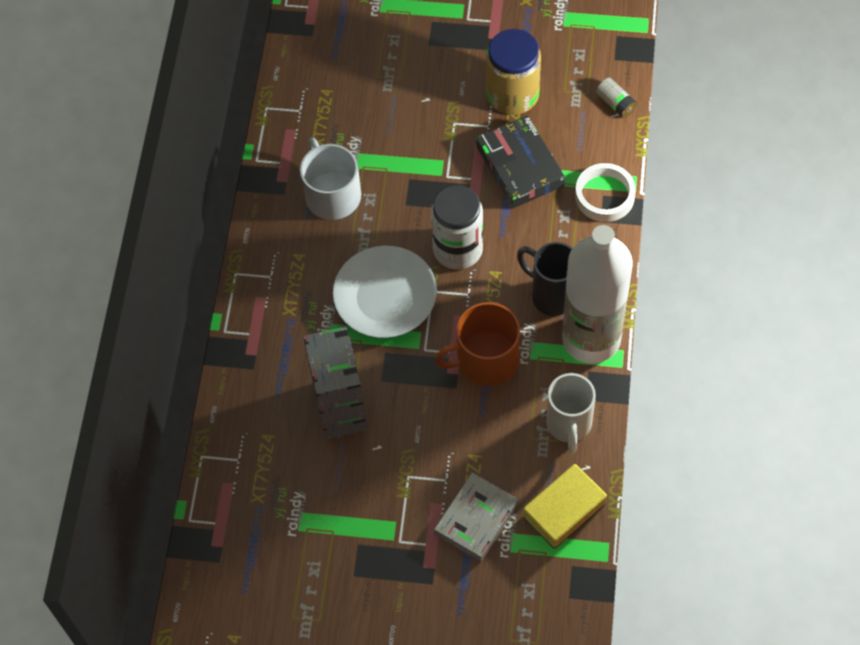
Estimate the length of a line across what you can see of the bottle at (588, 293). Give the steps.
Real span ≈ 8.5 cm
Edge pixels: (566, 290), (626, 298)
Span in pixels = √((626 - 566)² + (298 - 290)²) = 61 px
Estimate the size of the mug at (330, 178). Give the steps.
Real span ≈ 11.5 cm
Edge pixels: (326, 144), (335, 218)
Span in pixels = √((335 - 326)² + (218 - 144)²) = 75 px
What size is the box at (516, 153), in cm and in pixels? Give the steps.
Real span ≈ 13.3 cm
Edge pixels: (500, 126), (541, 196)
Span in pixels = √((541 - 500)² + (196 - 126)²) = 81 px
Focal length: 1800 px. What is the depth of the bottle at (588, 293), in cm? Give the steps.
Depth = focal length · real span / span in pixels = 1800 · 8.5 / 61 = 250.8 cm
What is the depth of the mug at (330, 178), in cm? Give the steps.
Depth = focal length · real span / span in pixels = 1800 · 11.5 / 75 = 276.0 cm
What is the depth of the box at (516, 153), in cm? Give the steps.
Depth = focal length · real span / span in pixels = 1800 · 13.3 / 81 = 295.6 cm
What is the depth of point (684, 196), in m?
3.617
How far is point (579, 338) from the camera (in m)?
2.613
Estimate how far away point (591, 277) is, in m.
2.457
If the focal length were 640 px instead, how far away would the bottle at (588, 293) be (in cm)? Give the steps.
Depth = focal length · real span / span in pixels = 640 · 8.5 / 61 = 89.2 cm
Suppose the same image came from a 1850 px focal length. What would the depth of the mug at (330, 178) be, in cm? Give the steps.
Depth = focal length · real span / span in pixels = 1850 · 11.5 / 75 = 283.7 cm
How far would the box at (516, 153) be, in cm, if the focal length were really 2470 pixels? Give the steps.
Depth = focal length · real span / span in pixels = 2470 · 13.3 / 81 = 405.6 cm
